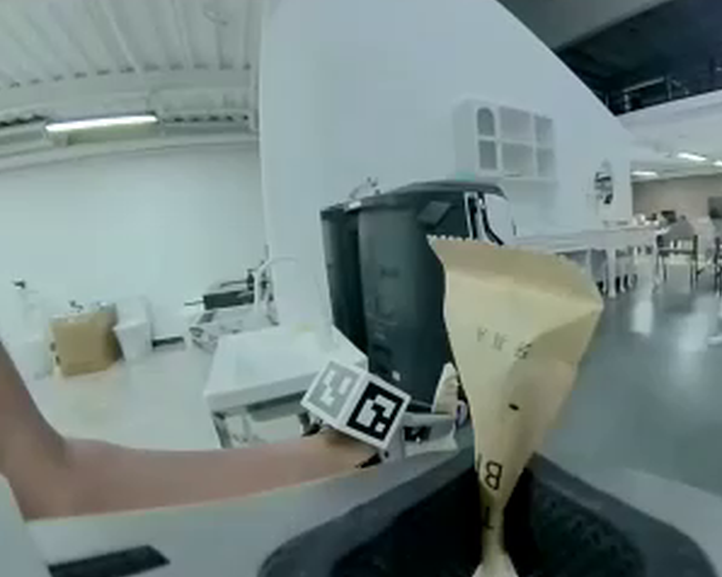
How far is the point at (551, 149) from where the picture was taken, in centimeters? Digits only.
297.9
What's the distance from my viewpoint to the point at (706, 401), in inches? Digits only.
44.6
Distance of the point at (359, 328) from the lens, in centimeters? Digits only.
200.6
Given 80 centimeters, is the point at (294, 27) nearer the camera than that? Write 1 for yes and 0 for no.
0
